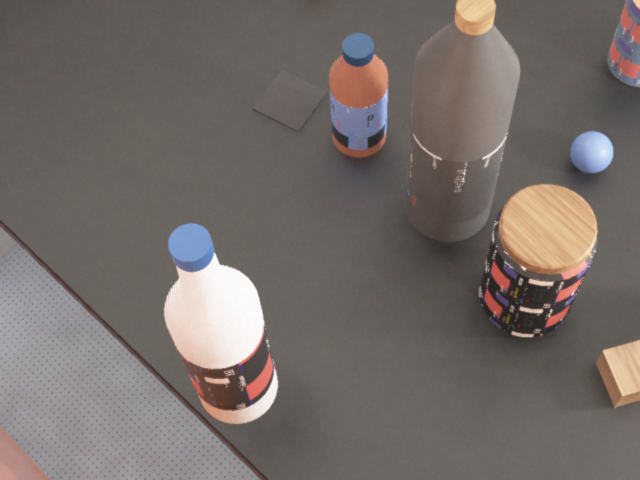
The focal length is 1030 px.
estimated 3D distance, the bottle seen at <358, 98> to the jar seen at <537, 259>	252 millimetres
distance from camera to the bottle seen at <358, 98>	999 millimetres
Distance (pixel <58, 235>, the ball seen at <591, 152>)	554 millimetres
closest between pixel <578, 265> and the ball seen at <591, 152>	Pixel <578, 265>
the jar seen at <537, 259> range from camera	862 millimetres
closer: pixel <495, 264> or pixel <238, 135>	Pixel <495, 264>
